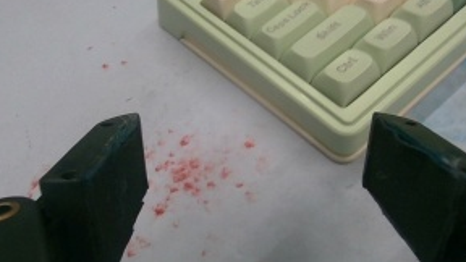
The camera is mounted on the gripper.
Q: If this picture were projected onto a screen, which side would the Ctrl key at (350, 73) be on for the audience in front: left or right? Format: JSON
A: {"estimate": "right"}
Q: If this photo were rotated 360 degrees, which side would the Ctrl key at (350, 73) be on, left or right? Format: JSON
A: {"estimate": "right"}
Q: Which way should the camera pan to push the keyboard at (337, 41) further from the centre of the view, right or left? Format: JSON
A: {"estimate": "left"}
